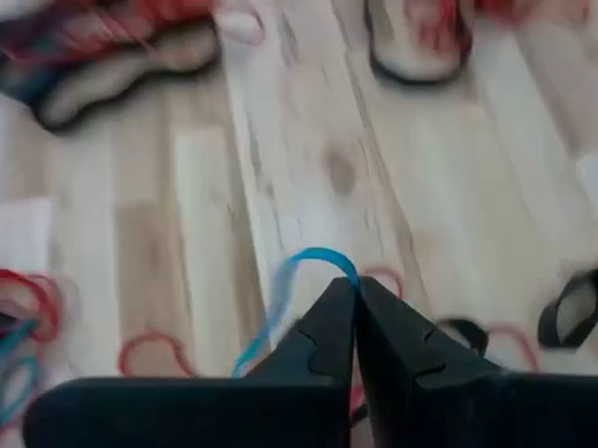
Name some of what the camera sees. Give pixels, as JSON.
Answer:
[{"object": "thin teal band", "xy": [319, 253]}]

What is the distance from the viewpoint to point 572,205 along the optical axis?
25.2 centimetres

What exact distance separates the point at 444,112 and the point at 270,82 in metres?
0.13

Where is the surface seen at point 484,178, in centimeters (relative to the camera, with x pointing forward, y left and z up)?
(26.2, -12.3, 3.0)

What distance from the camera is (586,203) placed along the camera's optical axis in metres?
0.25

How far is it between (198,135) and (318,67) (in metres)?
0.10

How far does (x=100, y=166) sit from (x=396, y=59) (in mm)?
226

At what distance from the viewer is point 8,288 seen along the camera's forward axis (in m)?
0.26

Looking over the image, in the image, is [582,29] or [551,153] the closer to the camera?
[551,153]

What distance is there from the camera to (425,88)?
28.7 cm

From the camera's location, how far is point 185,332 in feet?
0.80

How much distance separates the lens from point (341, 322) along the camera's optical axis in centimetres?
7.6

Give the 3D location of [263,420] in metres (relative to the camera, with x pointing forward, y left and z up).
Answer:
(0.035, 0.003, -0.017)

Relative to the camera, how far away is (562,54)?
29.1 cm

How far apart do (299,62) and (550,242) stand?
21.3 cm

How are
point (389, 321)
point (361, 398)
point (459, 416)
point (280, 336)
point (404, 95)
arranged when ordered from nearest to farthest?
point (459, 416) < point (389, 321) < point (361, 398) < point (280, 336) < point (404, 95)

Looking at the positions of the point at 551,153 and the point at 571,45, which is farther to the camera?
the point at 571,45

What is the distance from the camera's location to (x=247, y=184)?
0.27 metres
